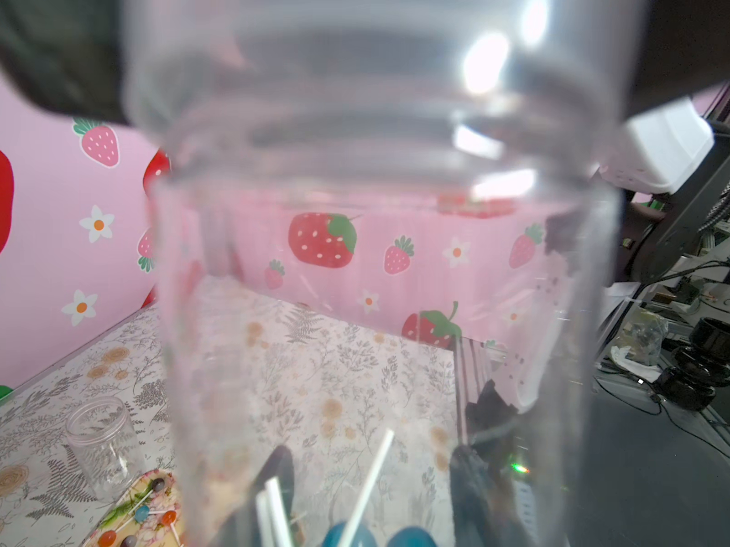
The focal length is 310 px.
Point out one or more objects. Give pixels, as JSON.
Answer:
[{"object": "clear plastic jar", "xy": [375, 292]}, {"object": "candies", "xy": [402, 536]}]

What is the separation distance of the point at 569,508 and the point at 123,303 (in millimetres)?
879

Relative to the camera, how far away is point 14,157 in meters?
0.459

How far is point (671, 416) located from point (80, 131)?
122.5 cm

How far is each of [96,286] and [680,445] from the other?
3.739 feet

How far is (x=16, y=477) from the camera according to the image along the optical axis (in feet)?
1.288

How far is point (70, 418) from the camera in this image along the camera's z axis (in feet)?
1.481

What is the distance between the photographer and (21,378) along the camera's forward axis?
0.494 metres

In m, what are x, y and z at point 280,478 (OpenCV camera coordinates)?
(-0.117, 0.269, 0.422)

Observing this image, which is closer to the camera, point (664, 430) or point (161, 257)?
point (161, 257)

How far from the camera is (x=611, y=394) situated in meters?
0.638

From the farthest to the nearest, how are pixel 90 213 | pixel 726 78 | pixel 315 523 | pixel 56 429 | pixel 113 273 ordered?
pixel 113 273
pixel 90 213
pixel 56 429
pixel 315 523
pixel 726 78

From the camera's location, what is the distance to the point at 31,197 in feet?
1.583

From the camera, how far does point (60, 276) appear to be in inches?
21.05

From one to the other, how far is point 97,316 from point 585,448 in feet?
3.076

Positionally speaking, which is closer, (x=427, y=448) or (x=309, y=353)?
(x=427, y=448)

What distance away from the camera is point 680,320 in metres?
0.870

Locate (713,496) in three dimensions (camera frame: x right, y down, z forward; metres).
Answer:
(0.574, 0.342, 0.471)
